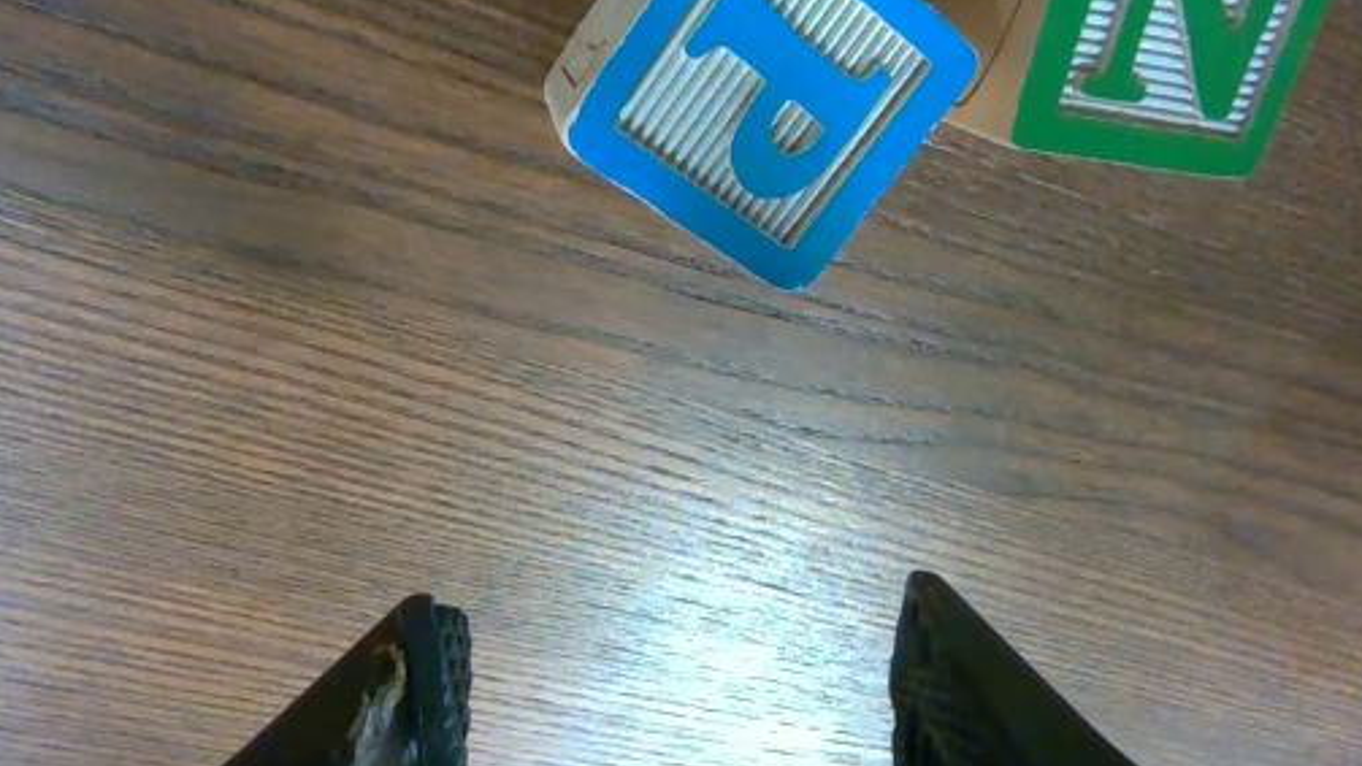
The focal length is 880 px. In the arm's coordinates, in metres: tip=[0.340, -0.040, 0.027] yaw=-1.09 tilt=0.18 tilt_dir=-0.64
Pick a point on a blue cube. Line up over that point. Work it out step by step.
Blue cube: pixel (759, 79)
Spot straight below the gripper: (601, 464)
Offset right in the picture ≈ 0.011 m
Offset up in the picture ≈ 0.058 m
Picture right, in the arm's axes = (cos(yaw), sin(yaw)) = (cos(-1.09), sin(-1.09)) = (0.462, -0.887)
Picture up, in the arm's axes = (-sin(yaw), cos(yaw)) = (0.887, 0.462)
Move = offset right × picture right + offset up × picture up = 0.011 × (0.462, -0.887) + 0.058 × (0.887, 0.462) = (0.057, 0.017) m
New position = tip + move = (0.340, -0.040) + (0.057, 0.017) = (0.397, -0.023) m
Length of the move = √(0.057² + 0.017²) = 0.059 m
Already lined up (within 0.02 m)? 0.059 ≥ 0.02, so no
